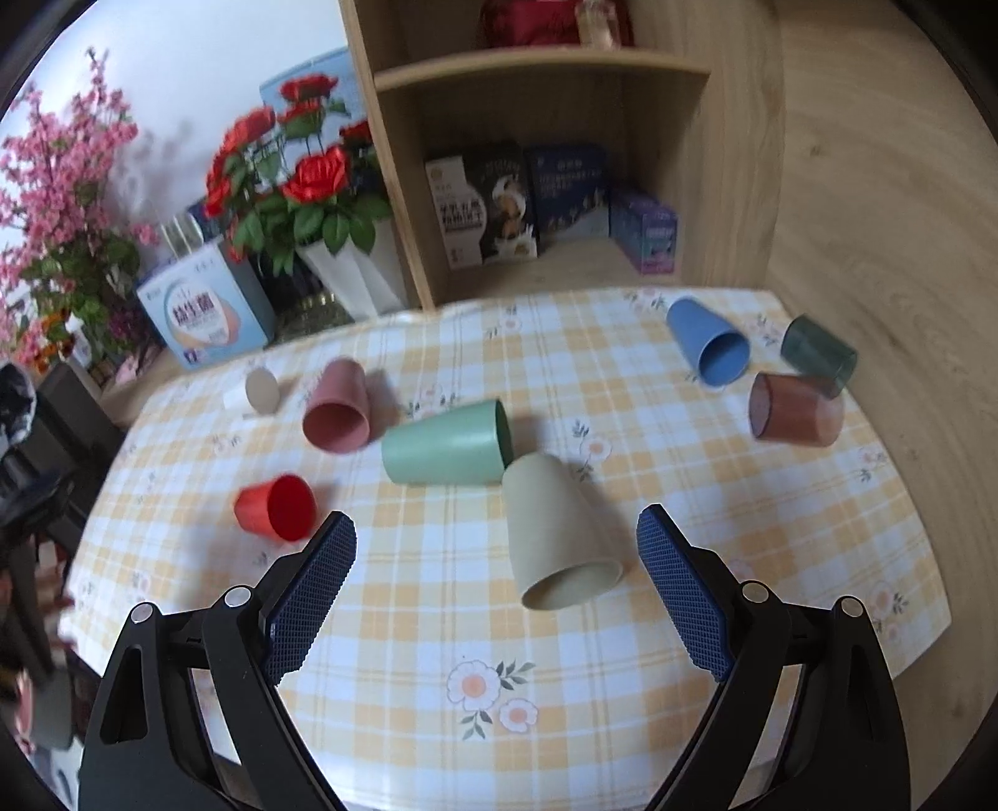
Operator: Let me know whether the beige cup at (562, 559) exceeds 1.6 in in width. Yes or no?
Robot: yes
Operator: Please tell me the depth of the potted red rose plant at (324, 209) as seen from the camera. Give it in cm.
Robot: 38.2 cm
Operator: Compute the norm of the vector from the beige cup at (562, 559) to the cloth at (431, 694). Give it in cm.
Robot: 14.4 cm
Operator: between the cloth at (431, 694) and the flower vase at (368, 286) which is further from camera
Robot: the flower vase
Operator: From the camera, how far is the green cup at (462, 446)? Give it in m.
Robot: 0.304 m
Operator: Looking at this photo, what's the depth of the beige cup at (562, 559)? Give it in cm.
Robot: 21.6 cm
